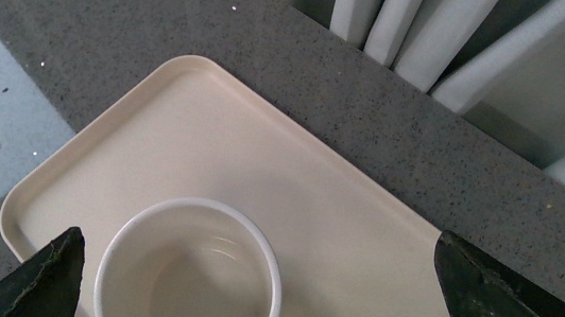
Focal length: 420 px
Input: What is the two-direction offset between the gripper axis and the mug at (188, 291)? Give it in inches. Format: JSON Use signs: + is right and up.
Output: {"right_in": -1.3, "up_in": -6.5}
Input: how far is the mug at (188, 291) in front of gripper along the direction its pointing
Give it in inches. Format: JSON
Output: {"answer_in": 5.0}
